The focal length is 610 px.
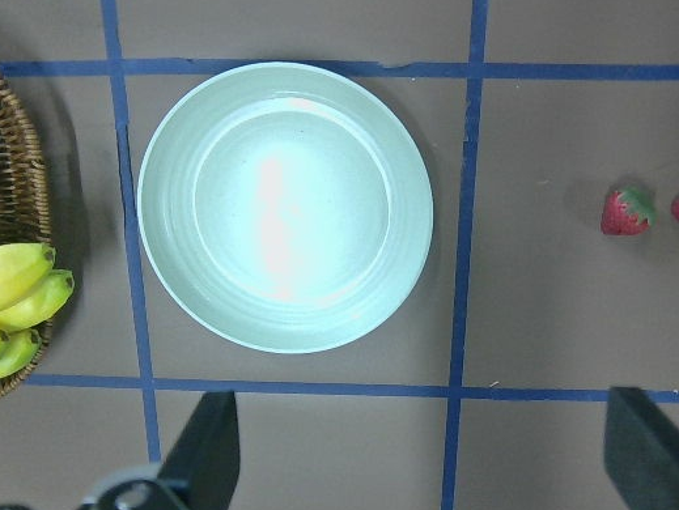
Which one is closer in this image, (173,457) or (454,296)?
(173,457)

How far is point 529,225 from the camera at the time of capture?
420 millimetres

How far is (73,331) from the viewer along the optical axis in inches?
18.80

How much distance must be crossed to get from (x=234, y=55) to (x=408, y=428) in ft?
0.990

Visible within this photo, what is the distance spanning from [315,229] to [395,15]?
15.1cm

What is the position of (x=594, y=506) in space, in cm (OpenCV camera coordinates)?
(20.6, 20.4, 48.3)

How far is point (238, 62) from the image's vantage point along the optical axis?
40.7 cm

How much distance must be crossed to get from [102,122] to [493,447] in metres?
0.375

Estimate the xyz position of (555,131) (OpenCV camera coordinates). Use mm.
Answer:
(144, -82, 400)

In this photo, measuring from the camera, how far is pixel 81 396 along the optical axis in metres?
0.494

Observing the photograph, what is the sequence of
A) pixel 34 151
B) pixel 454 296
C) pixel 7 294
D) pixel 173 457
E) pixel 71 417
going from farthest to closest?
pixel 71 417 → pixel 454 296 → pixel 34 151 → pixel 7 294 → pixel 173 457

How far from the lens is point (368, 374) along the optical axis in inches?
18.33

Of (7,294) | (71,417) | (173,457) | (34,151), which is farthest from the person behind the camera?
(71,417)

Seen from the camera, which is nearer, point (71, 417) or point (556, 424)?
point (556, 424)

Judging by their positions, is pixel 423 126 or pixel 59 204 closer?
pixel 423 126

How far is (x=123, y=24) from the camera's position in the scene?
0.407 m

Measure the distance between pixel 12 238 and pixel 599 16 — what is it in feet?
1.387

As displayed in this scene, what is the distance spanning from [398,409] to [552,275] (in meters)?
0.156

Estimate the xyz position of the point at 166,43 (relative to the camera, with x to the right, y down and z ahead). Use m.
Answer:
(-0.113, -0.139, 0.408)

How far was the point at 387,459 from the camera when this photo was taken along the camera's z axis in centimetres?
48.7

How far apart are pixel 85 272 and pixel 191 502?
0.385m

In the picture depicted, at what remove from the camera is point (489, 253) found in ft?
1.406

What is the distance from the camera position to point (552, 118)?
398 millimetres
